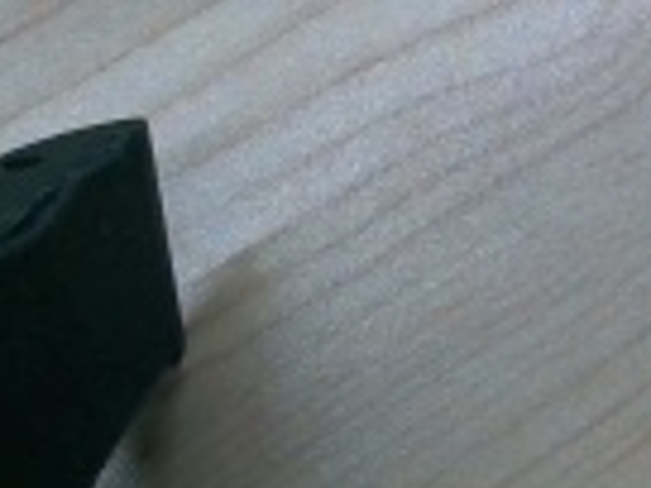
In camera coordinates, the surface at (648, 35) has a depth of 11 cm.
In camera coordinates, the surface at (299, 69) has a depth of 11 cm.
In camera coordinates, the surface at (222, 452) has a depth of 10 cm.
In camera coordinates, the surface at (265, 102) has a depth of 11 cm.
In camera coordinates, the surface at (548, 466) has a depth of 9 cm.
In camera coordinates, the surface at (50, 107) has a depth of 12 cm.
